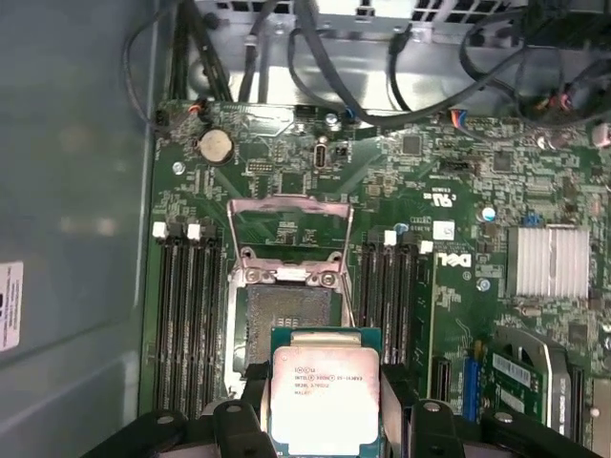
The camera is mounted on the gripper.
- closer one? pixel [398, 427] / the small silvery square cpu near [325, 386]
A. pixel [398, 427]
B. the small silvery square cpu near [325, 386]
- A.
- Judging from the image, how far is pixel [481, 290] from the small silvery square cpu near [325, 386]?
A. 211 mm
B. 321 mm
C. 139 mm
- C.
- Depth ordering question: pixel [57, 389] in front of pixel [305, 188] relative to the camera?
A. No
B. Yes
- B.
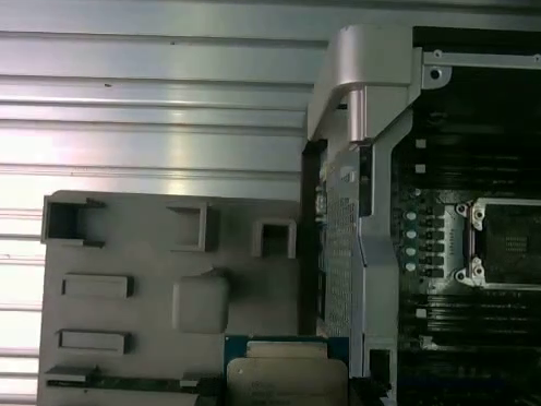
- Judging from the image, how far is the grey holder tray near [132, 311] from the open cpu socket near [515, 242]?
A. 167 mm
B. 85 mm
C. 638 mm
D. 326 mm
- D.
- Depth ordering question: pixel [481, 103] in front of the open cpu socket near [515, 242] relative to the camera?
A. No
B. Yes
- B.
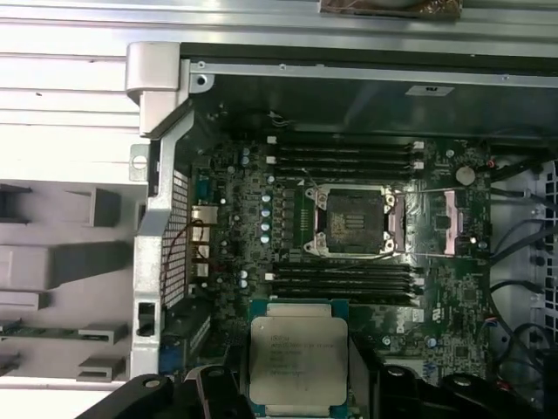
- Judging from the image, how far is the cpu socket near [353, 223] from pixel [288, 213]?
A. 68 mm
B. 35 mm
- A.
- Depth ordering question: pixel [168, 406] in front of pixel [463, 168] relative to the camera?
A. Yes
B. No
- A.
